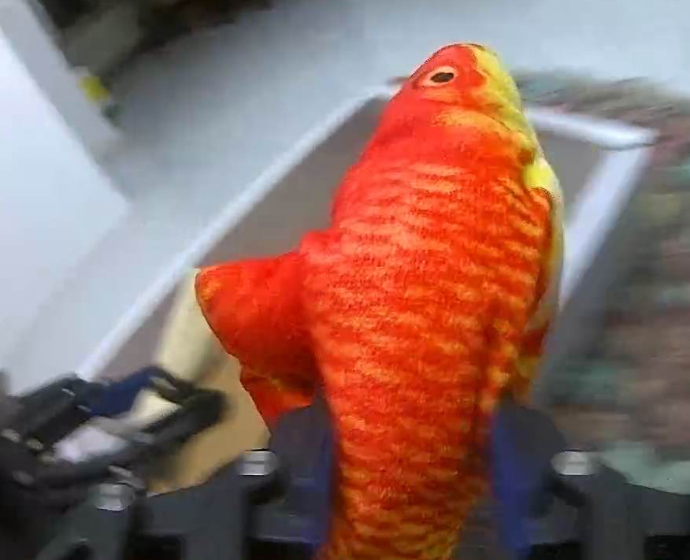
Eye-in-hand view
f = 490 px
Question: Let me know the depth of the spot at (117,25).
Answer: Somewhere near 405.5cm.

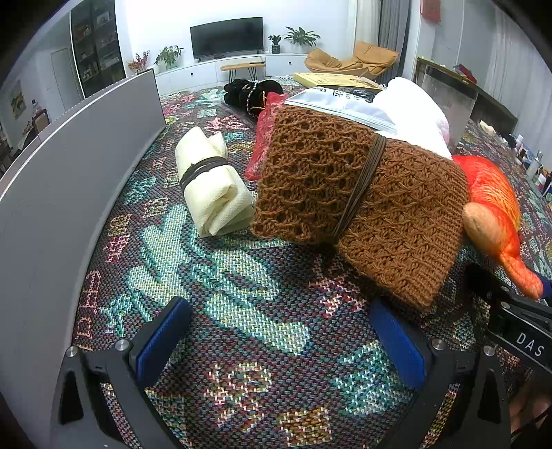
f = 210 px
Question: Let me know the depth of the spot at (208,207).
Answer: Somewhere near 11.8cm.

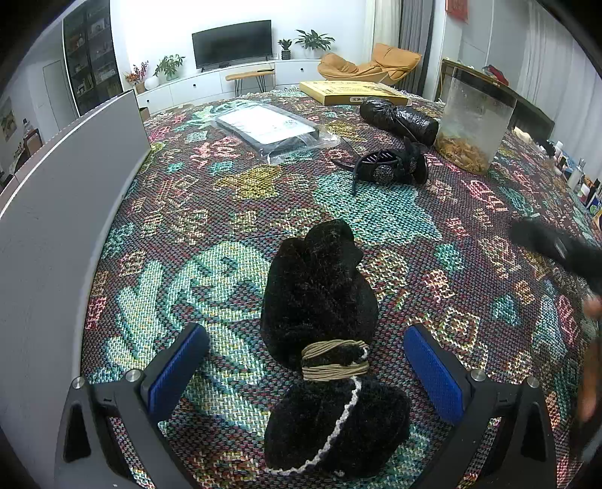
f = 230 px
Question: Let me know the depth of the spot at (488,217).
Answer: Somewhere near 16.2cm.

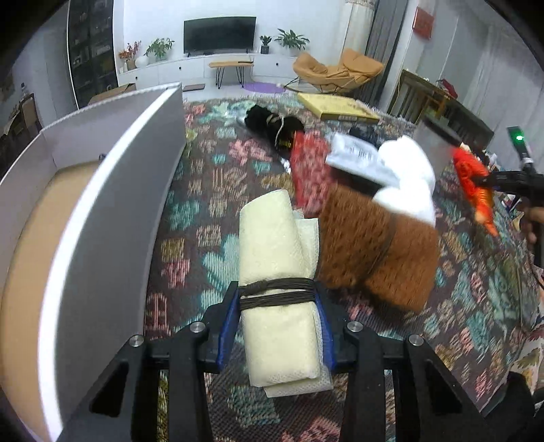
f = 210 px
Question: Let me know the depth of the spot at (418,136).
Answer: Somewhere near 25.7cm.

